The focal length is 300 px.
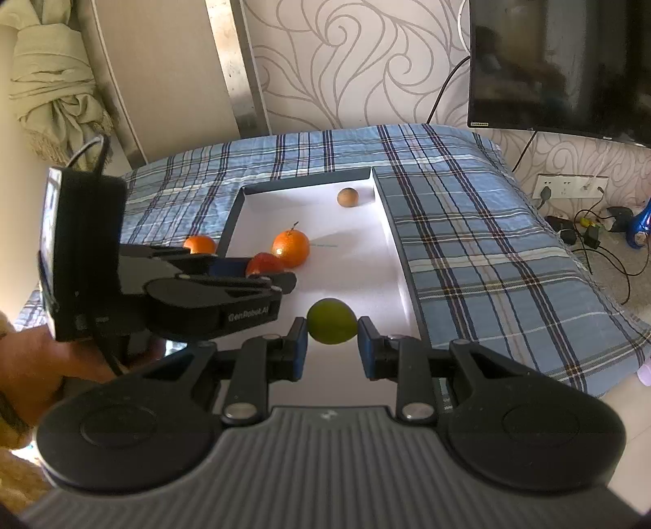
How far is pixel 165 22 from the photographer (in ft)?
1.406

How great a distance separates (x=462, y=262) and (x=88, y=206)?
0.995 ft

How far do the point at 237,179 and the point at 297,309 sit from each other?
30.1 centimetres

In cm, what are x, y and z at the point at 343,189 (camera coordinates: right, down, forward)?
(1.6, -7.8, 38.0)

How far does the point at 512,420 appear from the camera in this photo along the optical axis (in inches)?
1.83

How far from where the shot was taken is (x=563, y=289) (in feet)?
0.762

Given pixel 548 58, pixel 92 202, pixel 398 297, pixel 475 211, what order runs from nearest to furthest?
pixel 92 202 → pixel 398 297 → pixel 475 211 → pixel 548 58

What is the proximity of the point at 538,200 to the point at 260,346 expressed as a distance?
0.978 metres

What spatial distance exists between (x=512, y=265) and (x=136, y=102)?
0.802m

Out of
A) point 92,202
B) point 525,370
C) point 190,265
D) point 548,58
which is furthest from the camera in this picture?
point 548,58

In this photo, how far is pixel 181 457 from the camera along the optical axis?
0.039 m

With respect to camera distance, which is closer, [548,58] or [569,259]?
[569,259]

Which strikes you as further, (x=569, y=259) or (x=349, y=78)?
(x=349, y=78)

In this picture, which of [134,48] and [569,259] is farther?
[134,48]

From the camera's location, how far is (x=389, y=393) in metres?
0.201

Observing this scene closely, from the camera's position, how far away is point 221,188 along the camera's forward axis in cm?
47.0

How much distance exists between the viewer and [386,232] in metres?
0.316

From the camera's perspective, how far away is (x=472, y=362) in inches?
2.85

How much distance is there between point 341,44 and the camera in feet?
1.748

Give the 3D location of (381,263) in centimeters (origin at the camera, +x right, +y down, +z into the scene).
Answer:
(5.0, 1.3, 29.8)

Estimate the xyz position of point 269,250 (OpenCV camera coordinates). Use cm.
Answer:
(-6.9, 0.1, 33.5)

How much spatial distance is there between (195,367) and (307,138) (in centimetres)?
51.7

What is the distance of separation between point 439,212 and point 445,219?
0.014 meters
